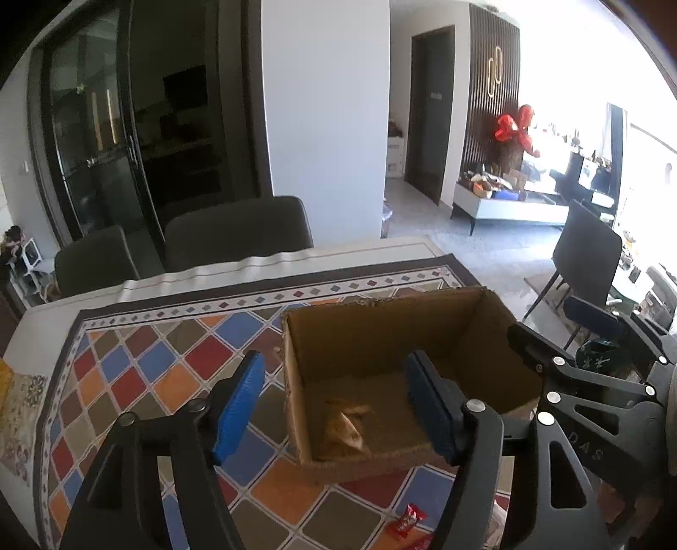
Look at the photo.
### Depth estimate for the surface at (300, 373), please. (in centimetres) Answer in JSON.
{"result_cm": 30}

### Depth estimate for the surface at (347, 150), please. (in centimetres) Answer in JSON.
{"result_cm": 115}

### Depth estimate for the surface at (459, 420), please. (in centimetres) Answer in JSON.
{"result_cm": 7}

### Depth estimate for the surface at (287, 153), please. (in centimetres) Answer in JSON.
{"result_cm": 110}

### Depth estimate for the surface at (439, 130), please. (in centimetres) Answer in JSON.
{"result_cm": 240}

